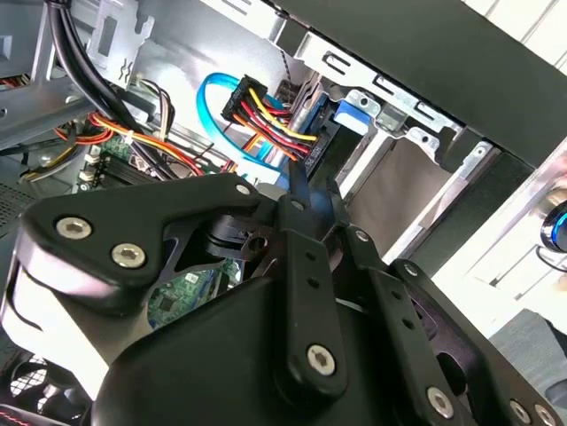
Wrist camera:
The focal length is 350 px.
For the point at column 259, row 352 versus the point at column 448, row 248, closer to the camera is the point at column 259, row 352.
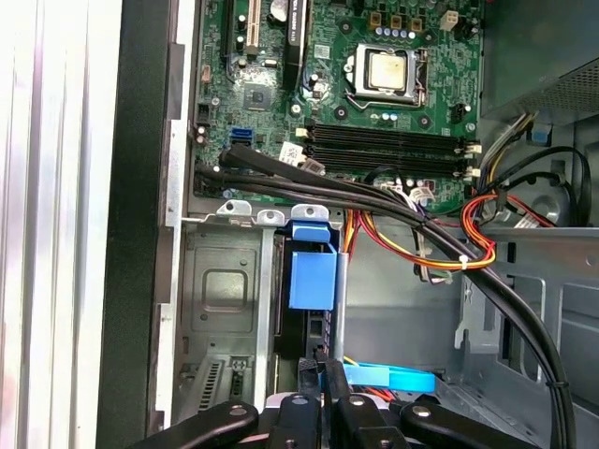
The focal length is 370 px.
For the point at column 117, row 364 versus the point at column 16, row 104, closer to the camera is the point at column 117, row 364.
